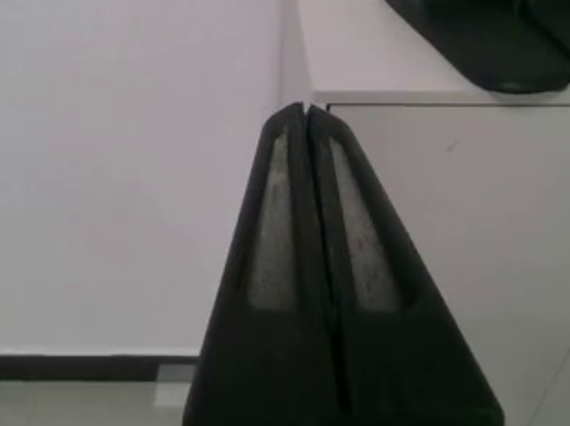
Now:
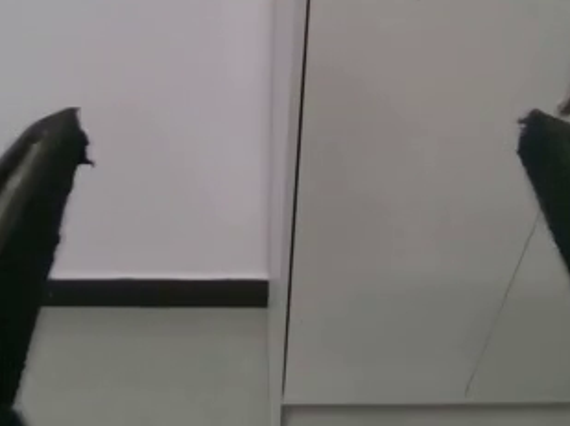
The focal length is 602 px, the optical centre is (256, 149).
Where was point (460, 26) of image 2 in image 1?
[494, 178]
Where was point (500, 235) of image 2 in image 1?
[527, 362]
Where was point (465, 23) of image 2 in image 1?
[500, 175]
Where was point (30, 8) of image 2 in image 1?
[15, 95]
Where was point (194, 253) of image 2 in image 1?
[194, 326]
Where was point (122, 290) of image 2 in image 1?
[119, 362]
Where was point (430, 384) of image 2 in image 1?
out of view
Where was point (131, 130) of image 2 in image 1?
[127, 212]
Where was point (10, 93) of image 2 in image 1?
out of view
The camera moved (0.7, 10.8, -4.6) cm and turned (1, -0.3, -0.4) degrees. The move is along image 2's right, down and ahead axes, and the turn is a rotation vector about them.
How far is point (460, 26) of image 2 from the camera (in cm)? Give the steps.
In image 1: (494, 178)
Lens distortion: small
With the camera's turn undone = (494, 178) rotated by (-1, 0.3, 0.4) degrees = (498, 190)
Shift in y = 190 - 26 = 164 px
Pixels from centre = 190 - 149 = 41 px
Depth = (focal length * move down - pixels from centre * move ahead) / shift = (602 * 10.8 - 41 * (-4.6)) / 164 = (6501.6 - (-188.6)) / 164 = 6690.2 / 164 = 40.8 cm
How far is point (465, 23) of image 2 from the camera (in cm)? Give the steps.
In image 1: (500, 175)
Lens distortion: small
With the camera's turn undone = (500, 175) rotated by (-1, 0.3, 0.4) degrees = (504, 187)
Shift in y = 187 - 23 = 164 px
Pixels from centre = 187 - 149 = 38 px
Depth = (focal length * move down - pixels from centre * move ahead) / shift = (602 * 10.8 - 38 * (-4.6)) / 164 = (6501.6 - (-174.8)) / 164 = 6676.4 / 164 = 40.7 cm
